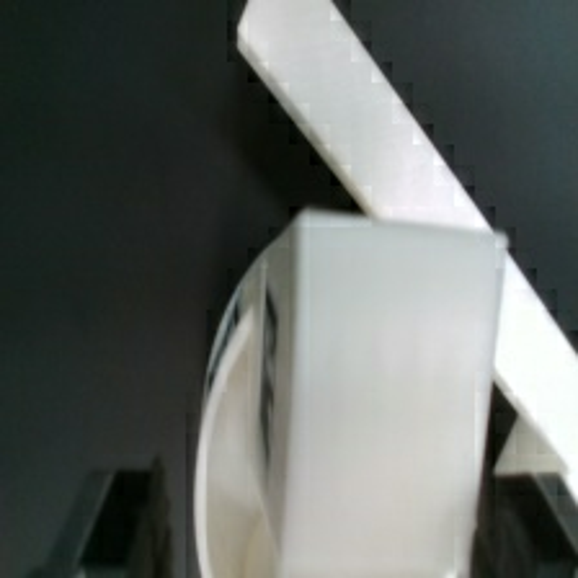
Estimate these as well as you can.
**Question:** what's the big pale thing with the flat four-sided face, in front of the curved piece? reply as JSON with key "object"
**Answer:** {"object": "white box or block"}

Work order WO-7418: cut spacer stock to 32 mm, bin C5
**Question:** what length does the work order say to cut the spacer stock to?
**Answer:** 32 mm

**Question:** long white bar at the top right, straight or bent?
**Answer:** straight

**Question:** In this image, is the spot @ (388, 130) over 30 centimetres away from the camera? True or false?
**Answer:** False.

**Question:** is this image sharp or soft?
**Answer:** soft, a bit blurry

